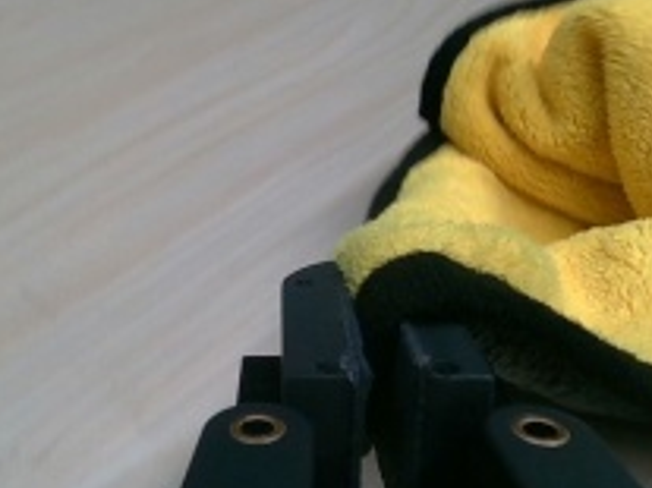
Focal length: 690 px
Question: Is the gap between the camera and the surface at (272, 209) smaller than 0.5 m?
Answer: Yes

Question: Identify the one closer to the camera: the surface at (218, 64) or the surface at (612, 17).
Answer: The surface at (612, 17)

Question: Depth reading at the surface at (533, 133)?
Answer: ~0.193 m

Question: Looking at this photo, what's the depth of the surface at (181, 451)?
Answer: ~0.187 m

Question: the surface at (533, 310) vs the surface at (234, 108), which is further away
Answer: The surface at (234, 108)

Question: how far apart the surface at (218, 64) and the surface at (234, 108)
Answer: ~0.038 m

